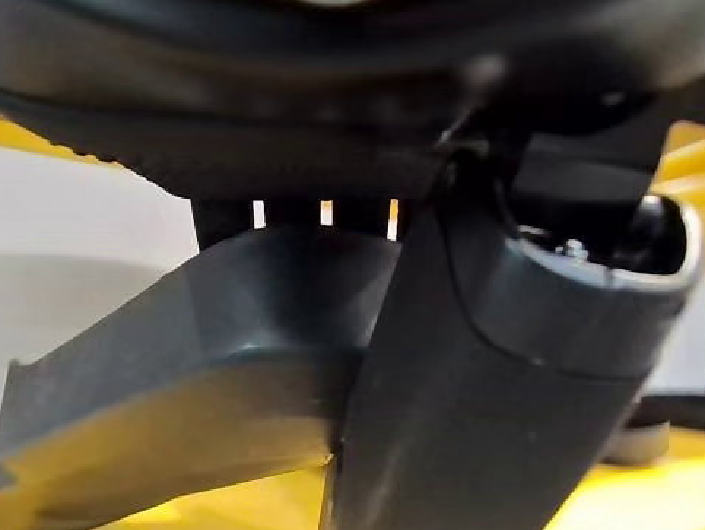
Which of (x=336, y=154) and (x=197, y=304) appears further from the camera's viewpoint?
(x=197, y=304)

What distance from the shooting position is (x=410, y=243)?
7.6cm

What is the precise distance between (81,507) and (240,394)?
9.8cm

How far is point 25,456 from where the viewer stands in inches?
5.02

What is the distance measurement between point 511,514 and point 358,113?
3.00 inches

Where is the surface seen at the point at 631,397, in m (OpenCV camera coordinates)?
(0.043, 0.021, 0.070)

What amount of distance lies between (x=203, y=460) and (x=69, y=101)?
0.312 feet

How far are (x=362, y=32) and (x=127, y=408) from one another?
9.8cm

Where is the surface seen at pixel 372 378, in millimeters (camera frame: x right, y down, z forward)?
(4, 21, 81)

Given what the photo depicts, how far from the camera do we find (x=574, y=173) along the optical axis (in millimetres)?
64

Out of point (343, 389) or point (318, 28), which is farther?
point (343, 389)

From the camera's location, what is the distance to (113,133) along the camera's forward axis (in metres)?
0.062

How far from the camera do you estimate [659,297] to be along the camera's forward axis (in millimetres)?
63

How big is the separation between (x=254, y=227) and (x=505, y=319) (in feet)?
0.231

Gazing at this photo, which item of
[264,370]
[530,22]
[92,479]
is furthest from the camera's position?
[92,479]

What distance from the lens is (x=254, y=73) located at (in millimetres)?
57

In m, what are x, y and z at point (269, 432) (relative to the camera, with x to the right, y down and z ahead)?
(-0.020, 0.041, 0.103)

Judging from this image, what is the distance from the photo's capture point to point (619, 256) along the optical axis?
67 millimetres

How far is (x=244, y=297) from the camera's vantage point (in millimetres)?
93

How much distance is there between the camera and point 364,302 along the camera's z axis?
0.301 ft

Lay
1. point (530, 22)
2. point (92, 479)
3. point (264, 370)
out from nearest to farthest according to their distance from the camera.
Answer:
point (530, 22) < point (264, 370) < point (92, 479)

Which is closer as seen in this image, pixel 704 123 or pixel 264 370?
pixel 704 123

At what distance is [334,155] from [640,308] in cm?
4.8
